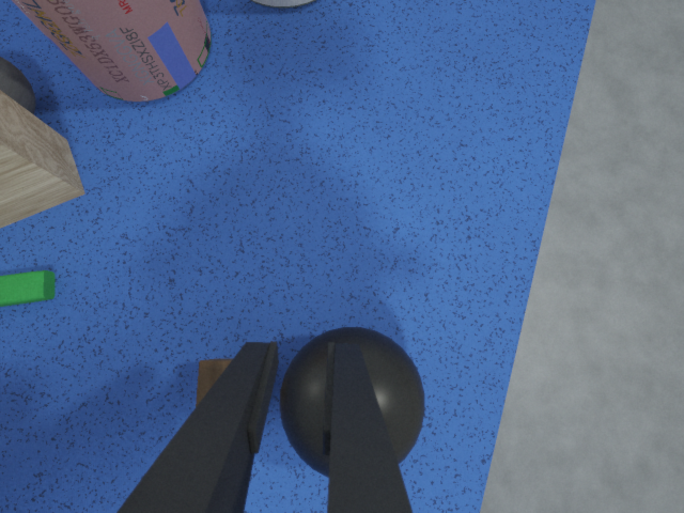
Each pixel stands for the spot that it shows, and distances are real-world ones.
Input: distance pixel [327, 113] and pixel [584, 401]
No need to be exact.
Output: about 83 cm
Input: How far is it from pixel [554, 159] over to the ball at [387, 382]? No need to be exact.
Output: about 16 cm
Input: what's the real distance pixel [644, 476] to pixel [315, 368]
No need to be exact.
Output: about 93 cm
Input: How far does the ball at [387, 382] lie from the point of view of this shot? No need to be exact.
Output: about 13 cm
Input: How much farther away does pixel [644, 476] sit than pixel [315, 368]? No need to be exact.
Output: about 61 cm
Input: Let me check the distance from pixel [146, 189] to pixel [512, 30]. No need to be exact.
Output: about 22 cm
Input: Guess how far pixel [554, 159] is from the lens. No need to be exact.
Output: about 21 cm
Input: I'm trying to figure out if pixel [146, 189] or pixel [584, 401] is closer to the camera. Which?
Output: pixel [146, 189]
